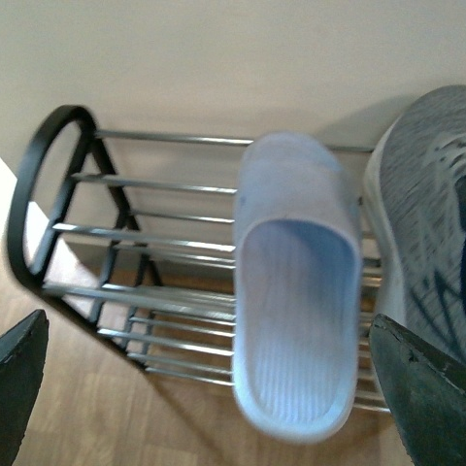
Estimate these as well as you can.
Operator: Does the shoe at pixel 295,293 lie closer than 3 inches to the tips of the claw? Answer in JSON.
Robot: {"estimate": false}
